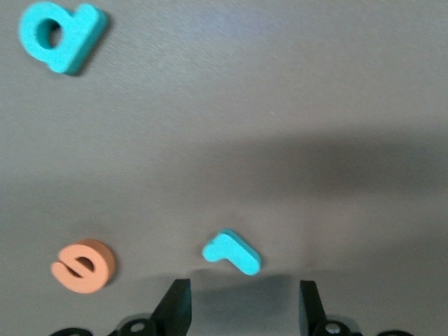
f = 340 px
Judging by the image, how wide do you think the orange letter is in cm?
~2.7 centimetres.
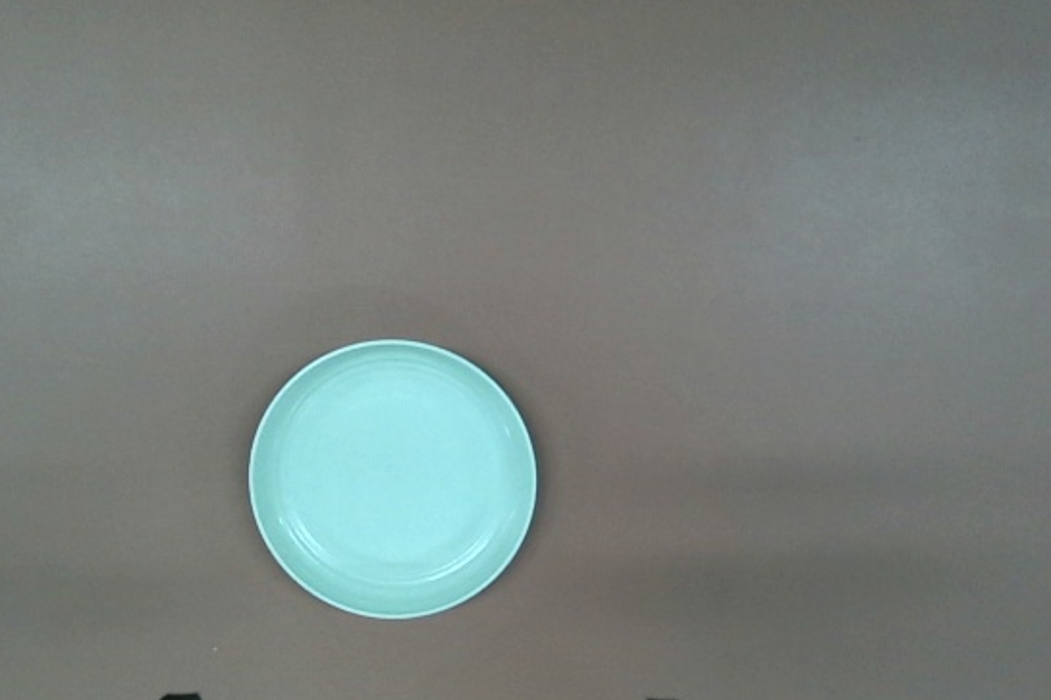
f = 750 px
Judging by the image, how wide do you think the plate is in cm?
~19.8 centimetres.
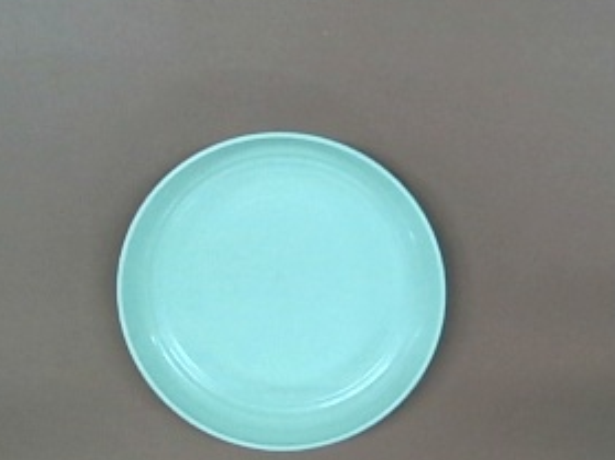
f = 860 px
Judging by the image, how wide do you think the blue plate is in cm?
~19.8 centimetres.
